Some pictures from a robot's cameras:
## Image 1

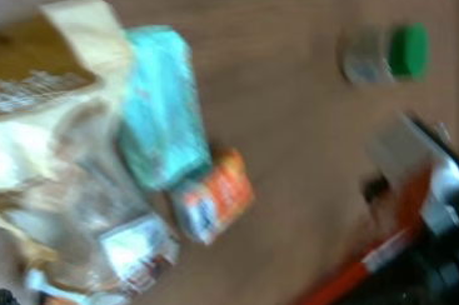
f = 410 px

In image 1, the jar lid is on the right.
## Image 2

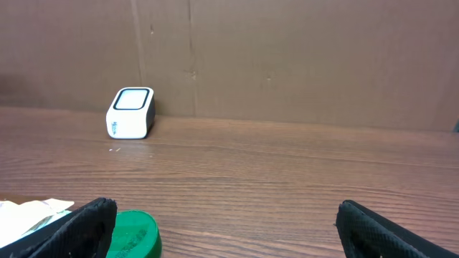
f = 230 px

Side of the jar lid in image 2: left.
